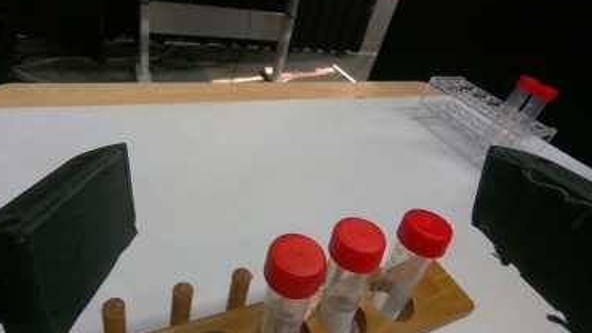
how wide would u say the red cap located at (295,268) is
Measure in centimetres. Tell me briefly.
The red cap located at (295,268): about 2.0 cm.

Could you work out the distance between the red cap located at (295,268) and the wooden tube rack located at (440,303), in centimetres? Tell me briefly.
~10.6 cm

Ranking the wooden tube rack and the red cap located at (295,268) by distance from the camera, which comes out farther? Tell me briefly.
Looks like the wooden tube rack.

